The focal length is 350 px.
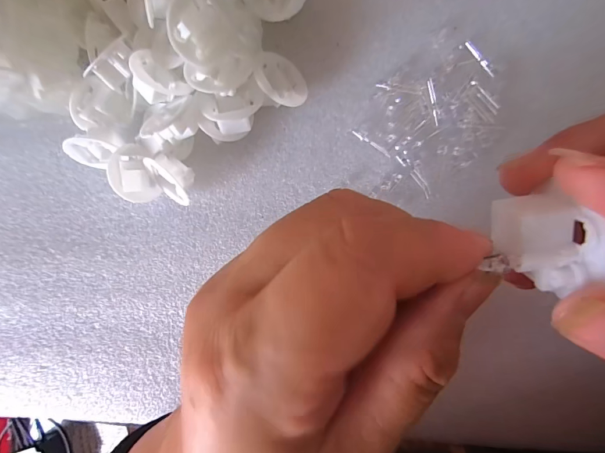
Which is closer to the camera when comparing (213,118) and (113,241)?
(213,118)

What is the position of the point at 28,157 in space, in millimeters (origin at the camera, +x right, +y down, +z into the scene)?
(-179, -45, 230)

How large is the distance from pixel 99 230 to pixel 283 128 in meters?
0.134

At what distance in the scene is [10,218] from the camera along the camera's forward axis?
0.232 metres

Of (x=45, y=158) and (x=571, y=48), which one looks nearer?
(x=571, y=48)

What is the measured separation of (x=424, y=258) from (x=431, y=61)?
0.508ft

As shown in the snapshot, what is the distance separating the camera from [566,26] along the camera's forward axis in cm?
17.8

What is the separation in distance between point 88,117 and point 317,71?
0.131 metres

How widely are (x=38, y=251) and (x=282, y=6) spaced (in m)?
0.212

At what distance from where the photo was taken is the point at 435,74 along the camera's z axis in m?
0.186

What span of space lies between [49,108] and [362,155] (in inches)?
6.98

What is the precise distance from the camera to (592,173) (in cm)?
7.5

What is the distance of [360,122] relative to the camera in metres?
0.195

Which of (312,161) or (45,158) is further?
(45,158)

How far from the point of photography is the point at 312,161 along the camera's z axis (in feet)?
0.656

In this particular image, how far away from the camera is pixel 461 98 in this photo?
18.4 cm

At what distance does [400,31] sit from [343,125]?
0.058m

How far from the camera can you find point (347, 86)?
196 mm

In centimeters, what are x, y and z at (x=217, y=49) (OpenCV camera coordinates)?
(-4.1, -8.6, 17.1)

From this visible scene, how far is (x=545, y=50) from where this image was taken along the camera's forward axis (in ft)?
0.591

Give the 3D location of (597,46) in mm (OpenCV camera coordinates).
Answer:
(148, -90, 176)
